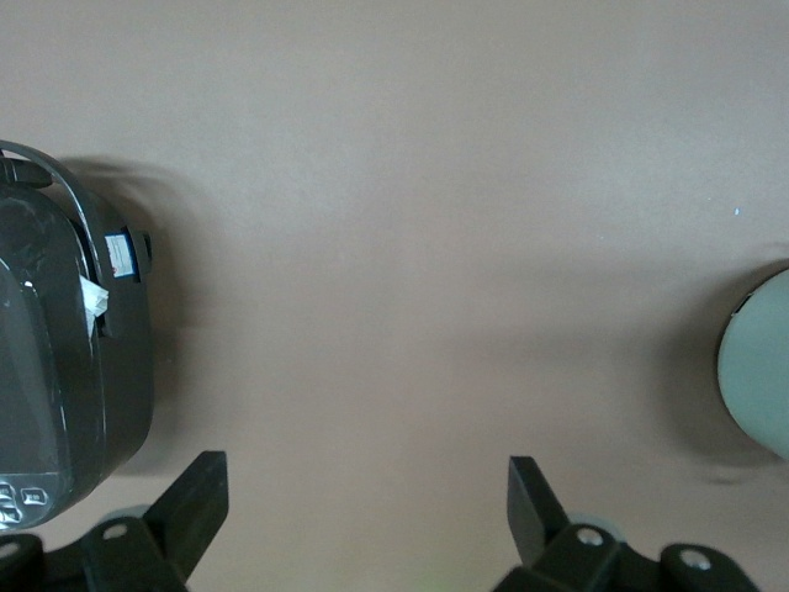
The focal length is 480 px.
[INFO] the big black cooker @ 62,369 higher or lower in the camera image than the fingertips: higher
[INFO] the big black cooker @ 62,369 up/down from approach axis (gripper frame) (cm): down: 2.8
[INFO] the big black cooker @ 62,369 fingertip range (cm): 42.4
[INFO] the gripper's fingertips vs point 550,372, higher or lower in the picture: lower
